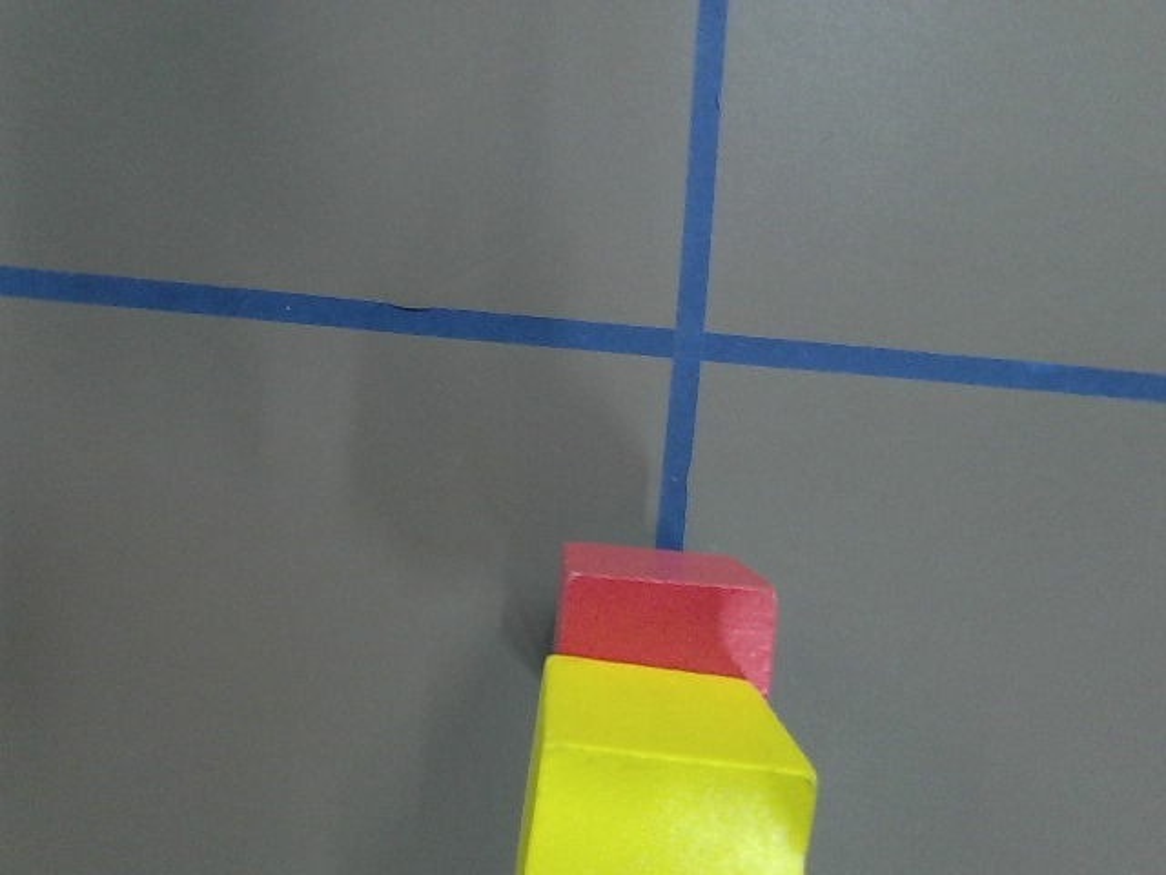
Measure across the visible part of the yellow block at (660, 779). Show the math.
Real span ≈ 5.7 cm
Edges: (532, 763), (814, 800)
Apparent span = √((814 - 532)² + (800 - 763)²) = 284 px
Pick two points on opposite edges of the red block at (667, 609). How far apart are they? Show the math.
Real span ≈ 5.5 cm
Edges: (563, 589), (775, 630)
Apparent span = √((775 - 563)² + (630 - 589)²) = 216 px
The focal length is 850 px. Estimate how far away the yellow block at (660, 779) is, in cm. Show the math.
Depth = focal length × real span / apparent span = 850 × 5.7 / 284 = 17.1 cm
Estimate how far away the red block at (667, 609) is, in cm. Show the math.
Depth = focal length × real span / apparent span = 850 × 5.5 / 216 = 21.6 cm
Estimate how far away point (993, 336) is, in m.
0.30
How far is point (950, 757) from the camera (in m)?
0.30
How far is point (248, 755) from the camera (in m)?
0.29
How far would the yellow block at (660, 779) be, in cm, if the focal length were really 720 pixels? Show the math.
Depth = focal length × real span / apparent span = 720 × 5.7 / 284 = 14.5 cm
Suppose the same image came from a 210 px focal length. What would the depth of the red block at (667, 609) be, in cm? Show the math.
Depth = focal length × real span / apparent span = 210 × 5.5 / 216 = 5.3 cm
